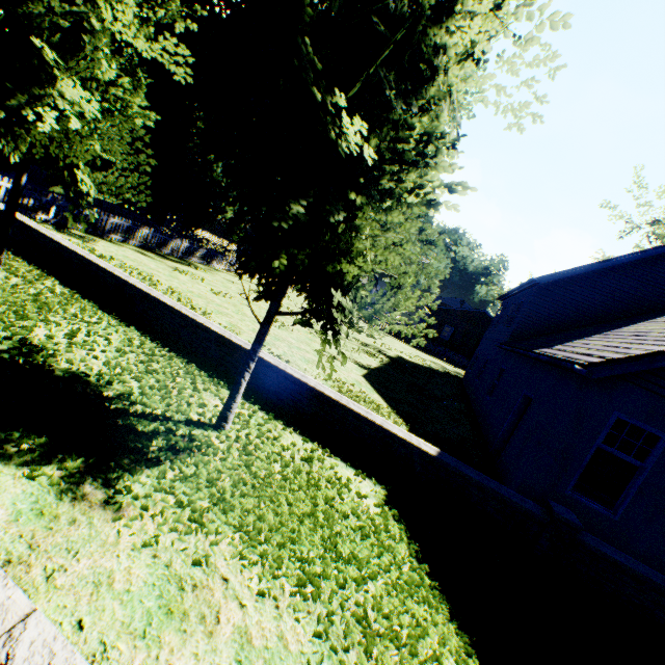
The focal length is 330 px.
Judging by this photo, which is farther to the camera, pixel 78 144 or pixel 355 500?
pixel 78 144

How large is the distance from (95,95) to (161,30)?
21577 millimetres

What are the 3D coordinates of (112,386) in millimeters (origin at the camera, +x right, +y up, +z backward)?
(-3442, -838, -5207)

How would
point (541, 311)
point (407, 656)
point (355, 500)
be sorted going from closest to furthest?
point (407, 656) → point (355, 500) → point (541, 311)

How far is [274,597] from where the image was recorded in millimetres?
3111

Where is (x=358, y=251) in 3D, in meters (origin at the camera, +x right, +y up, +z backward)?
(0.39, 1.19, -4.91)

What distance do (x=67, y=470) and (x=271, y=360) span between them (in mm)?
4110

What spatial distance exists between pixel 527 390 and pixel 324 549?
867 centimetres

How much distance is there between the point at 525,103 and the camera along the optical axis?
12.8 feet

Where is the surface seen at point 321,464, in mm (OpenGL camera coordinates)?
(-186, -2254, -5656)

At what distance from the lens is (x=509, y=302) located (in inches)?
855

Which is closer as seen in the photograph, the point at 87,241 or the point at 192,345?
the point at 192,345

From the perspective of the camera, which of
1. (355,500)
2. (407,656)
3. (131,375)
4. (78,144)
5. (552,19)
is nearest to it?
(407,656)

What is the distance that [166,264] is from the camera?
17.8 meters

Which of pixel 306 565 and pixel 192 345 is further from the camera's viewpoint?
pixel 192 345

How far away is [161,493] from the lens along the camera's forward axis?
3.70 m

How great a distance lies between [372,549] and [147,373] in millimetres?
4604

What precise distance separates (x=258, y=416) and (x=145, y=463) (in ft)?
8.08

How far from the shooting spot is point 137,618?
2.52 m

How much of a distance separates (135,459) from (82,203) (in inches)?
261

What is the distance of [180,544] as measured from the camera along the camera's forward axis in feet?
10.6

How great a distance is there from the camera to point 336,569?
3.73m

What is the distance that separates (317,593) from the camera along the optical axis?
10.8 feet
